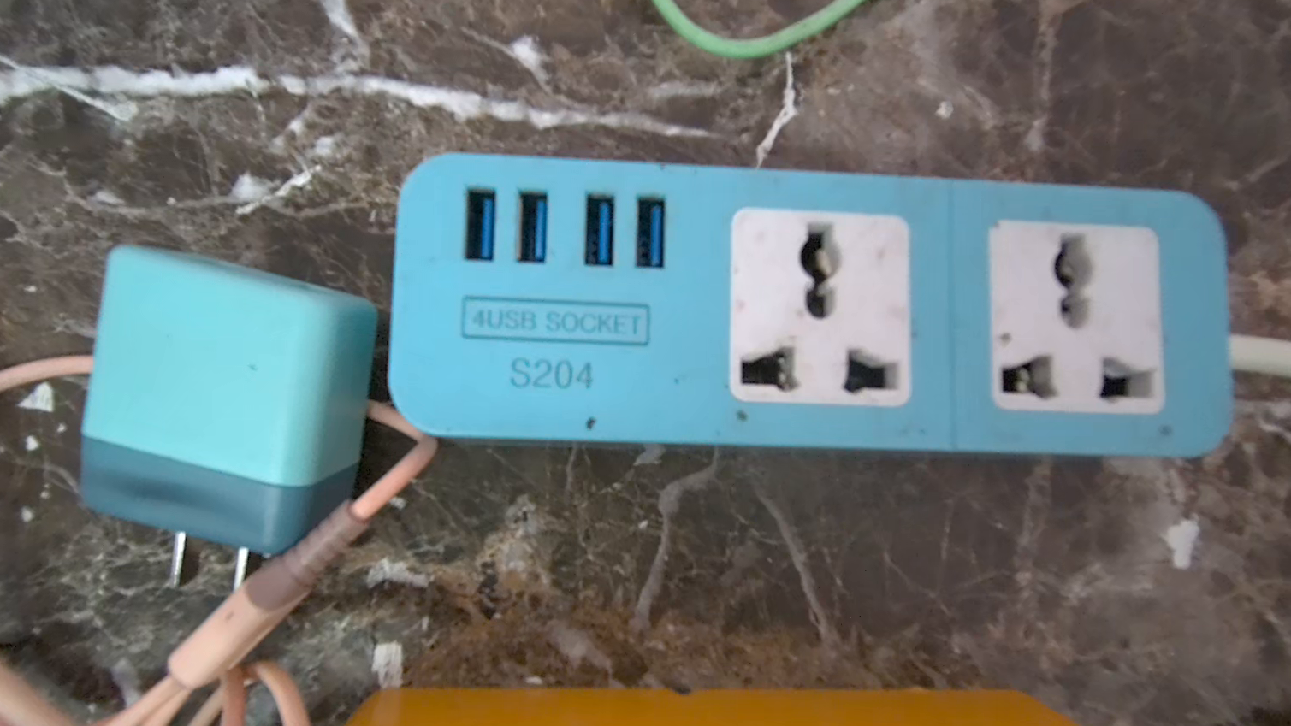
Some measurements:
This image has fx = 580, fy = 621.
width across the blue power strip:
4.8 centimetres.
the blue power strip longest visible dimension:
15.8 centimetres.
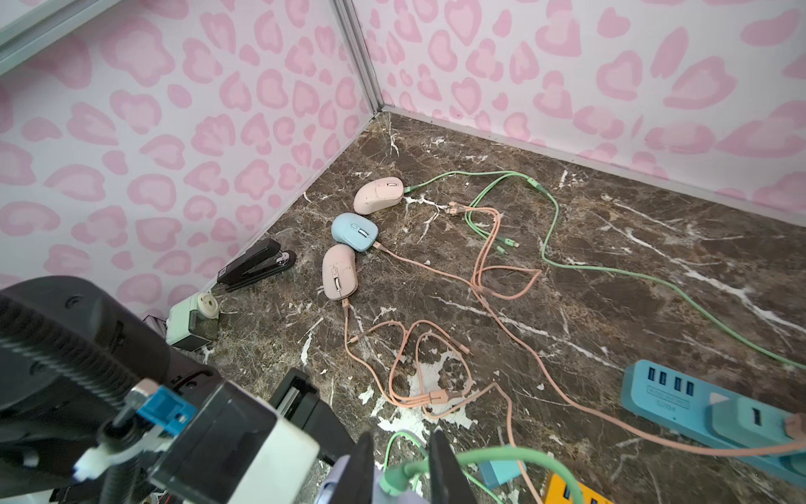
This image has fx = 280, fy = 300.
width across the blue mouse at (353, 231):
5.8 centimetres.
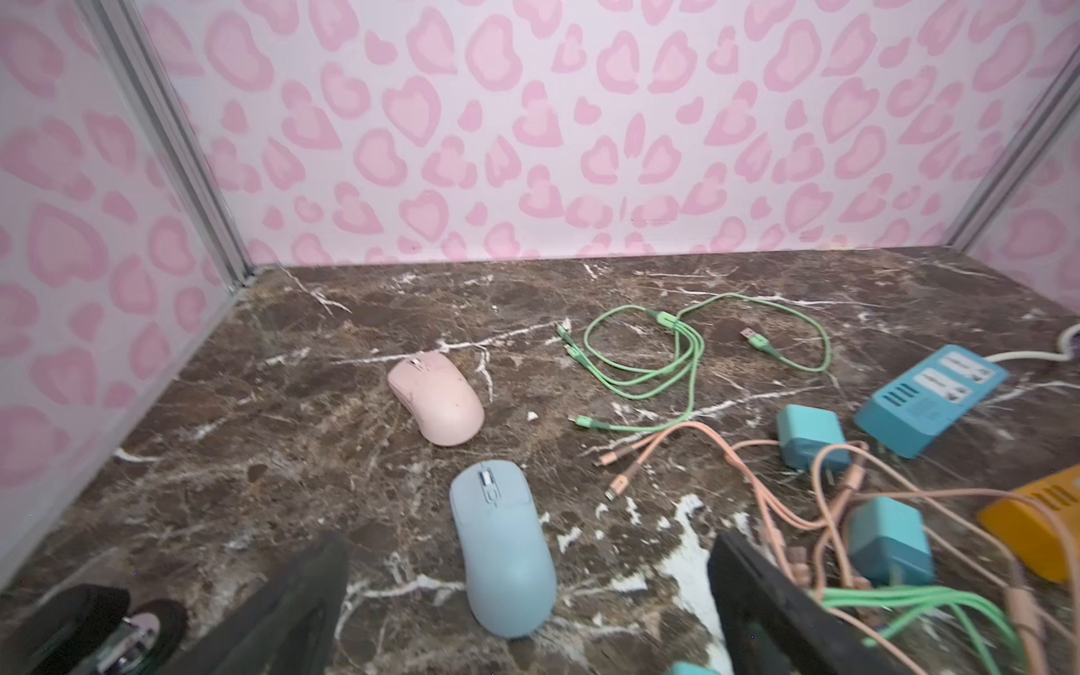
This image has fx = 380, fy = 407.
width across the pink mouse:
5.5 centimetres.
